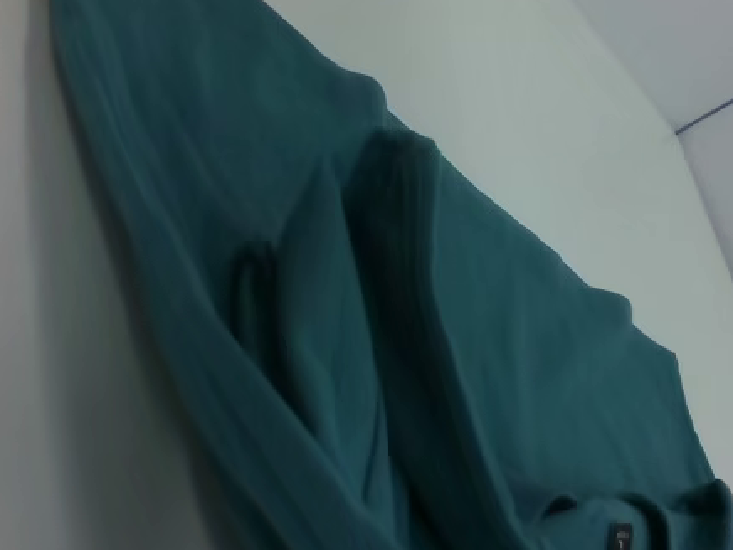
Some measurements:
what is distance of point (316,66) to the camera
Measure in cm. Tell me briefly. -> Roughly 45.8 cm from the viewpoint.
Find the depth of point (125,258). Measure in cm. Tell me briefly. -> Estimated at 29.7 cm.
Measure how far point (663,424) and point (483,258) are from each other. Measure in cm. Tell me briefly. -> ~19.2 cm
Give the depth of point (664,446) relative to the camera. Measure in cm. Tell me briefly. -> 61.4 cm from the camera.
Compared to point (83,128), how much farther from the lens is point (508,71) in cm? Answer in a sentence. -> Point (508,71) is farther by 43.2 cm.
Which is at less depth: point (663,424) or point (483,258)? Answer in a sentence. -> Point (483,258) is closest.
